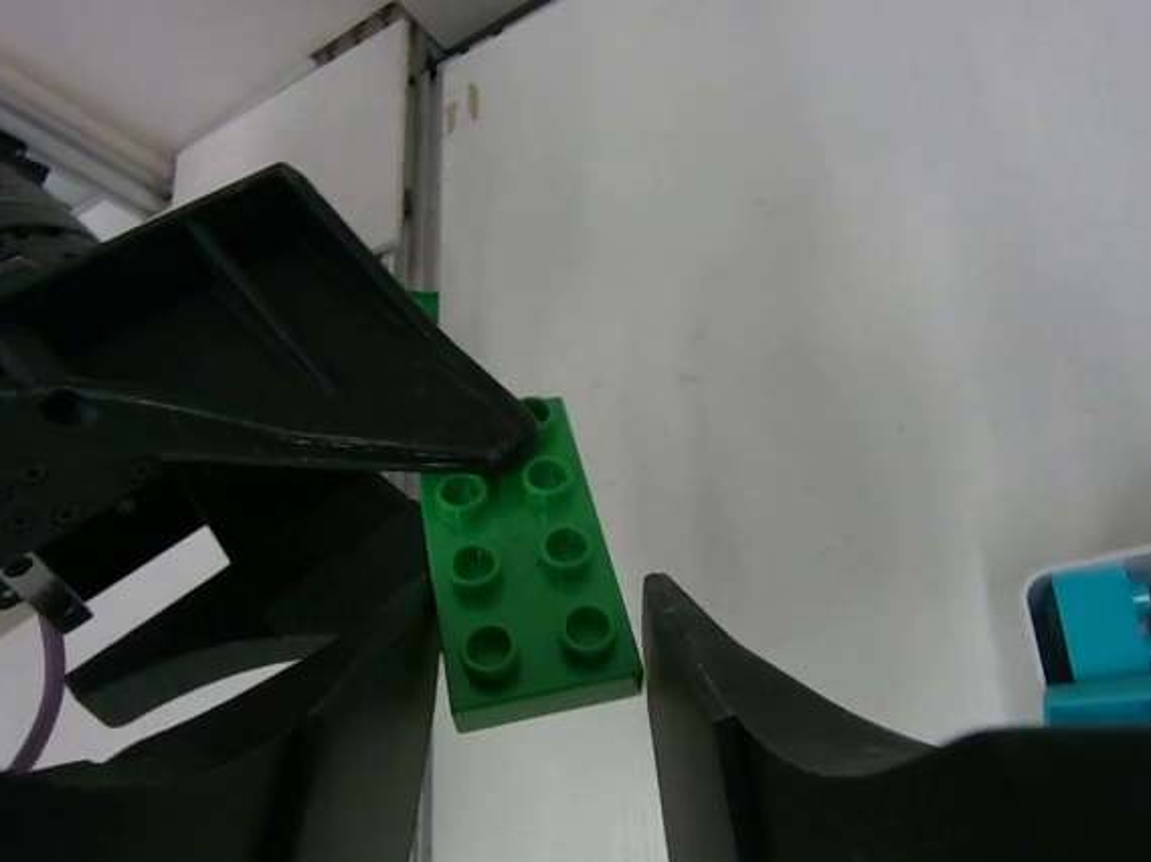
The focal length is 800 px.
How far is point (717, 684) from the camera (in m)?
0.092
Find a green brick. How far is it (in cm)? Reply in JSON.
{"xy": [537, 638], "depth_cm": 12.9}
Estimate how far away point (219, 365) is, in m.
0.152
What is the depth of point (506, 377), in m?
0.461
